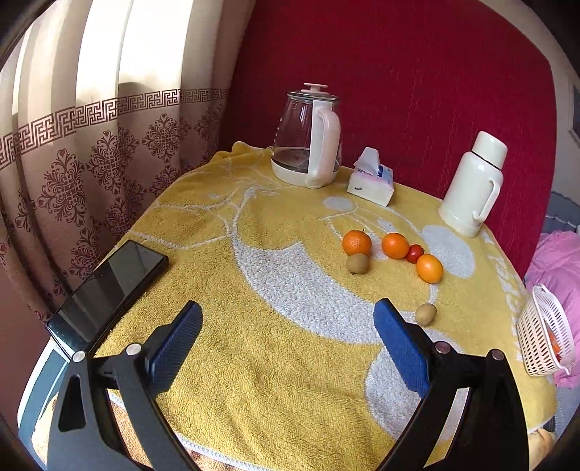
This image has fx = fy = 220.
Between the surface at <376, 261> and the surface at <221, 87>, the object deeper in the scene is the surface at <221, 87>.
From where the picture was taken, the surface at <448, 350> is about 60 mm away.
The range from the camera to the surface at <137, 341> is 148 mm.
